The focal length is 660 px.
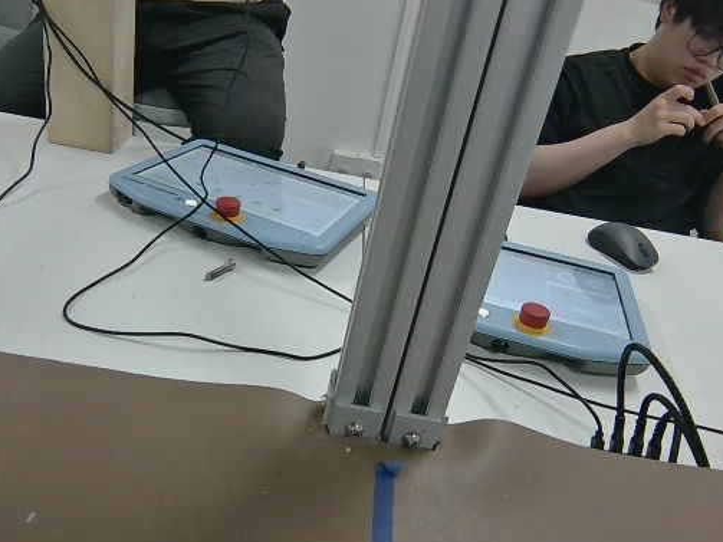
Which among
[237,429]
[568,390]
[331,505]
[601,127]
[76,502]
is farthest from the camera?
[601,127]

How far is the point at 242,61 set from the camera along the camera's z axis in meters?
1.21

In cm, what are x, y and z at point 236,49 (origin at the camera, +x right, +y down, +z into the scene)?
(-23.6, -41.7, 125.1)

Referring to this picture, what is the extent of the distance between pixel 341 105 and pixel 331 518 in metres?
2.06

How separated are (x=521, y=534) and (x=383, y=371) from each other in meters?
0.11

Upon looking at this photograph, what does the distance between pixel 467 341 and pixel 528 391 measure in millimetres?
324

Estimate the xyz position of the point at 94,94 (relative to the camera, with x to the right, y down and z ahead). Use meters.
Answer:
(-0.371, -0.245, 0.913)

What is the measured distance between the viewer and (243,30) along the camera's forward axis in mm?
1270

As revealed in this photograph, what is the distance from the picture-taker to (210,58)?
1249 mm

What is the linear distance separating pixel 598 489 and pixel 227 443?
0.21 meters

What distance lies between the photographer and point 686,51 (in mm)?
1210

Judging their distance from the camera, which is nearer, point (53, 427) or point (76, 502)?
point (76, 502)

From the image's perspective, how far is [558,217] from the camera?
3.517 ft

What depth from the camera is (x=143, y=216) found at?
2.621ft

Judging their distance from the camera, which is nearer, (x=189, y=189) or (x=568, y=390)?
(x=568, y=390)

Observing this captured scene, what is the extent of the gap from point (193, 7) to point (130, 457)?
1.11 meters

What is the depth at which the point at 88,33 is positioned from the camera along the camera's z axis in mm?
878

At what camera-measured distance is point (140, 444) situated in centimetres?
34.1

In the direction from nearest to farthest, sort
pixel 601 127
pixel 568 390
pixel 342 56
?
pixel 568 390, pixel 601 127, pixel 342 56

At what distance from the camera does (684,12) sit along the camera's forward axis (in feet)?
3.89

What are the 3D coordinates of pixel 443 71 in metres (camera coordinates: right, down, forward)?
(0.034, -0.083, 0.280)

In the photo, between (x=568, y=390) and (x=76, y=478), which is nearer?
(x=76, y=478)

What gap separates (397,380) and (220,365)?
0.883ft
